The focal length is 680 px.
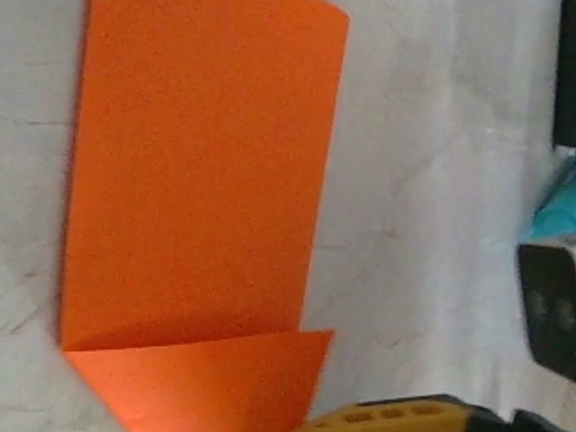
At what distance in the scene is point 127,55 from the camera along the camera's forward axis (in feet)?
0.50

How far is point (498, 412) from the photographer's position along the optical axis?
47.7cm

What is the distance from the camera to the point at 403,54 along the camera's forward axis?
26.5cm

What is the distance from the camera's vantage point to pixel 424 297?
12.79 inches

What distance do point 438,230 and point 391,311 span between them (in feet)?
0.17

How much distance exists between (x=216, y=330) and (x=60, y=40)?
9.3 centimetres

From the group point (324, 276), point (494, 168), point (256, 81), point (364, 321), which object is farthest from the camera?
point (494, 168)

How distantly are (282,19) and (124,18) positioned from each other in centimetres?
6.0

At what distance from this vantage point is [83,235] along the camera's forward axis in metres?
0.15

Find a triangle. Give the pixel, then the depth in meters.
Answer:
[211, 408], 0.186 meters

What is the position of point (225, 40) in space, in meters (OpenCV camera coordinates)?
(-0.016, -0.046, 0.178)

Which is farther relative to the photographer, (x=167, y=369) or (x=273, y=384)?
(x=273, y=384)

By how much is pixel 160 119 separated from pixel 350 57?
92mm

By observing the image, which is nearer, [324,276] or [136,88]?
[136,88]

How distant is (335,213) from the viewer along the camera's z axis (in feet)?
0.79

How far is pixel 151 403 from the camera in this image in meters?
0.17

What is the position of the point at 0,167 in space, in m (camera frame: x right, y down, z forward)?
(-0.057, -0.010, 0.130)

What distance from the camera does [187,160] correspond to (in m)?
0.17
